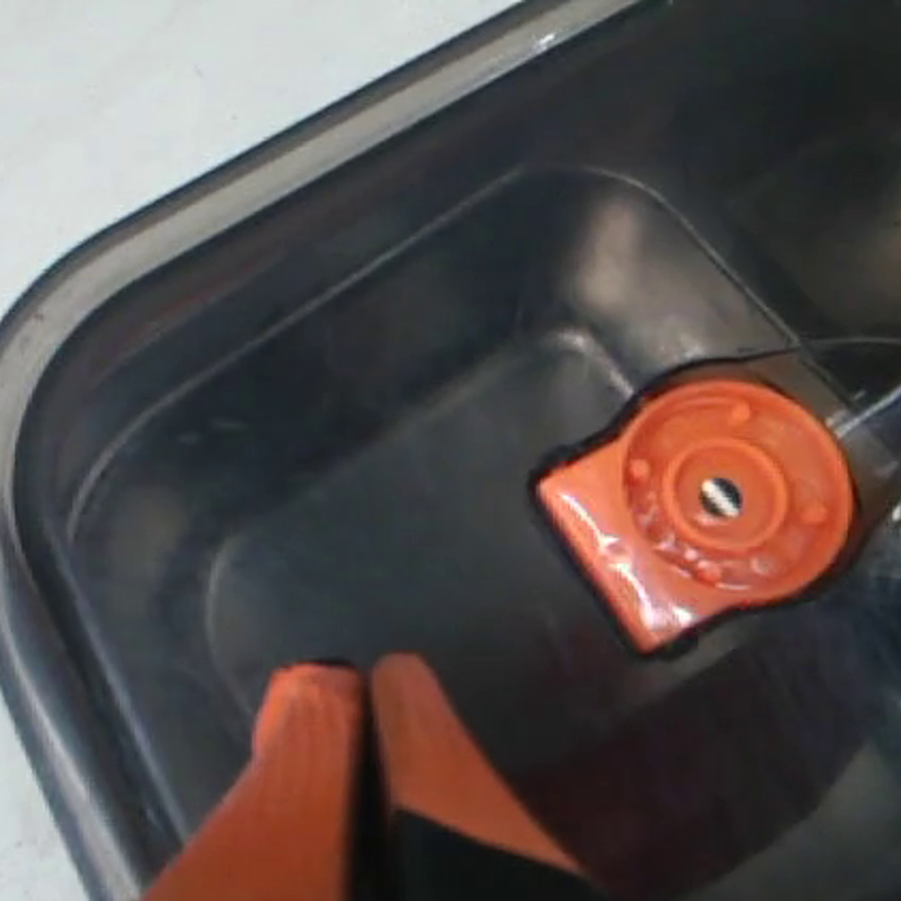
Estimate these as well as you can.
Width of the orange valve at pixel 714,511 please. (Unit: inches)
1.4 in.

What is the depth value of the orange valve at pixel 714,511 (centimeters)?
13.7 cm.

